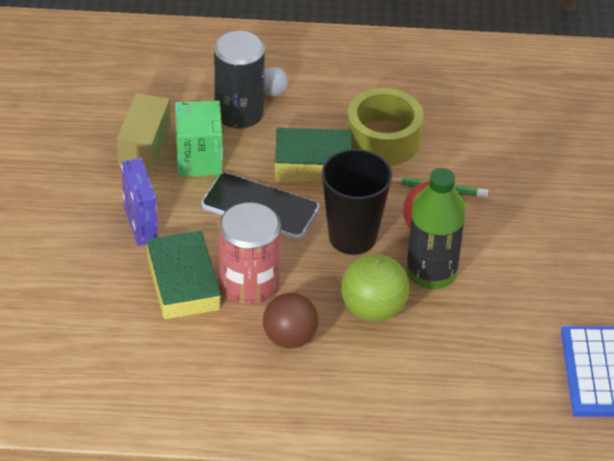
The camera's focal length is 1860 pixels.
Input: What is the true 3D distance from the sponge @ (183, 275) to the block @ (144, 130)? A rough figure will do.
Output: about 24 centimetres
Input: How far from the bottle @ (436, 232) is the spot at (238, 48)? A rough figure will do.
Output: about 39 centimetres
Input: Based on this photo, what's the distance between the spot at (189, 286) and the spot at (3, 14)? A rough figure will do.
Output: about 61 centimetres
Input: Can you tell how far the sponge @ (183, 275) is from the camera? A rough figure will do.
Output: about 226 centimetres
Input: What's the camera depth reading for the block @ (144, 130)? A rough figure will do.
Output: about 240 centimetres
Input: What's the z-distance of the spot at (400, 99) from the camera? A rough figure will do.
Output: about 247 centimetres
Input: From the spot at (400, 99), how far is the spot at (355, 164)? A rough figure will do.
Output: about 19 centimetres
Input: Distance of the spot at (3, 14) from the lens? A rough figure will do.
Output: about 263 centimetres
